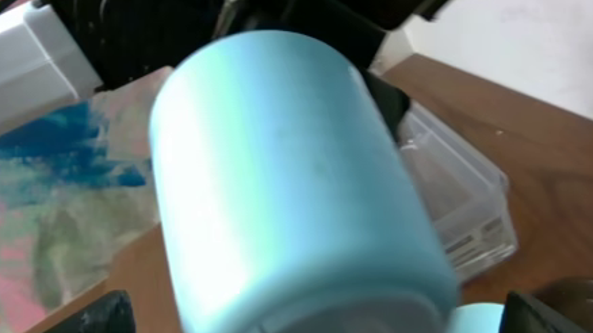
| nearer item, point (11, 164) vs point (270, 309) | point (270, 309) |
| nearer item, point (543, 41) vs point (249, 283) | point (249, 283) |
| nearer item, point (523, 222) vs point (130, 234) | point (523, 222) |
| point (532, 14) distance from viewpoint (cm) | 51.8 |
